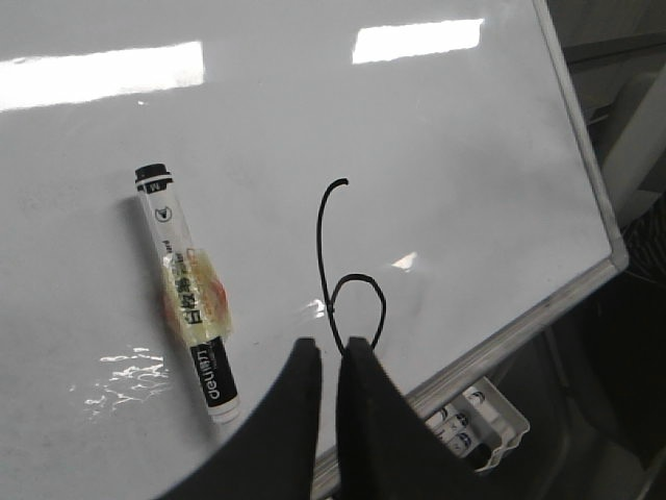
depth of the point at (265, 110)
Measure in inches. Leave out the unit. 11.5
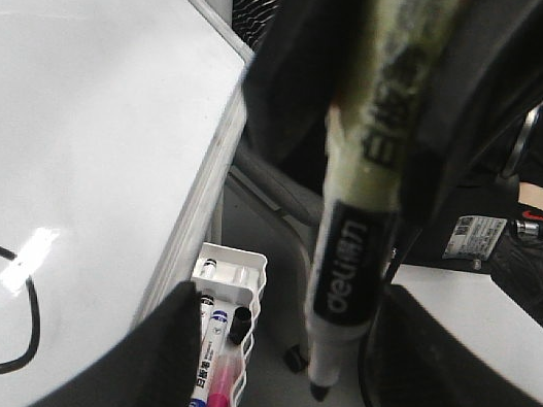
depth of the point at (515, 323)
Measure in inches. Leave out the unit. 16.7
